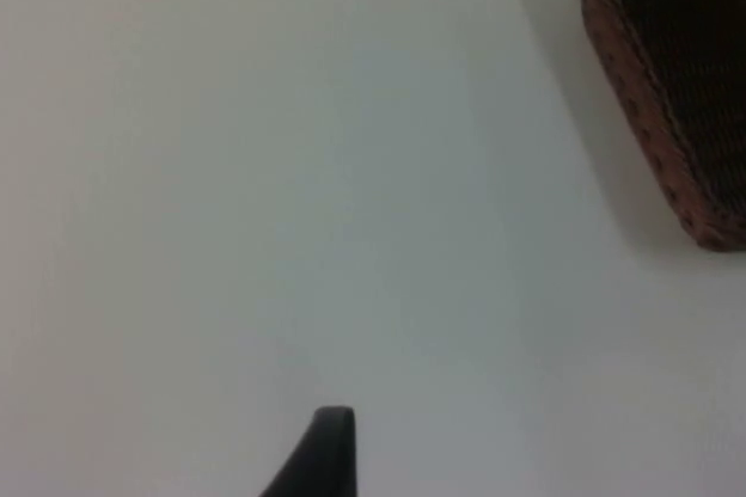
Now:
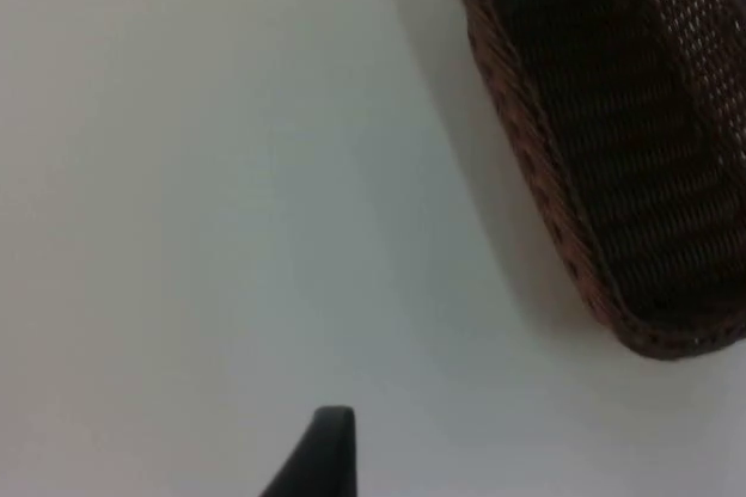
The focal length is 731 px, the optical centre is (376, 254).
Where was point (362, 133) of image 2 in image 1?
[484, 84]
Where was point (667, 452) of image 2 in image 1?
out of view
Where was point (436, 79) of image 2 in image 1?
[552, 47]
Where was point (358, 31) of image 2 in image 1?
[484, 10]
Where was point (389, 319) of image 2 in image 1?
[500, 224]
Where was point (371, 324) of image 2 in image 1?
[484, 226]
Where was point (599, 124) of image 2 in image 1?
[702, 85]
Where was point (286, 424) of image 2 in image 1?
[406, 294]
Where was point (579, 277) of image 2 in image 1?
[677, 194]
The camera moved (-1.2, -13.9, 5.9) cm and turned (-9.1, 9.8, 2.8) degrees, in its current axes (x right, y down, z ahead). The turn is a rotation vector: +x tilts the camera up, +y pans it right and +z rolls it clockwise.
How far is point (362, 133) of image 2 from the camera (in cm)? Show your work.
In image 1: (484, 84)
Lens distortion: small
Without the rotation = (484, 84) rotated by (9.1, -9.8, -2.8) degrees = (349, -44)
Parallax in y = -44 - 133 = -177 px
Pixels from centre = -44 - 254 = -298 px
Depth = (focal length * move down - pixels from centre * move ahead) / parallax = (731 * (-13.9) - (-298) * 5.9) / (-177) = (-10160.9 - (-1758.2)) / (-177) = -8402.7 / (-177) = 47.5 cm
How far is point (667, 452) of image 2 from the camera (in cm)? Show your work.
In image 1: out of view, so can't triangulate
Depth by eye ≈ 43.3 cm
